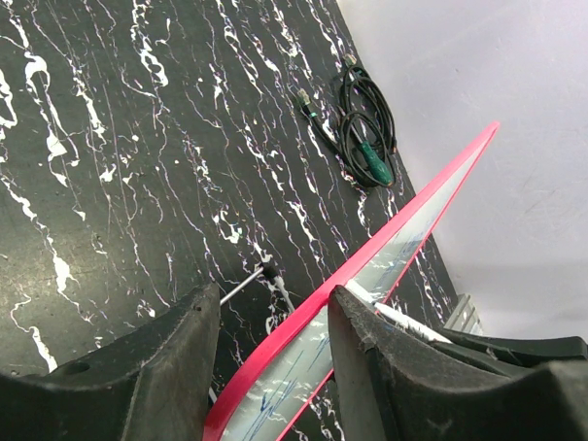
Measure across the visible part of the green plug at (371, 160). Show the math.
Physical size: about 8.8 cm
Edge pixels: (359, 144), (390, 185)
Size in pixels = sqrt((390 - 359)^2 + (185 - 144)^2) = 51 px
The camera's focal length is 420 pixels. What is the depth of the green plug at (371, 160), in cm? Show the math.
Depth = focal length * physical size / size in pixels = 420 * 8.8 / 51 = 72.5 cm
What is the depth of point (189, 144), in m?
0.466
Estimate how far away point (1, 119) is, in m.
0.330
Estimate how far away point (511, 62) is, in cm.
74.3
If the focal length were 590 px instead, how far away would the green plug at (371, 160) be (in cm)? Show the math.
Depth = focal length * physical size / size in pixels = 590 * 8.8 / 51 = 101.8 cm
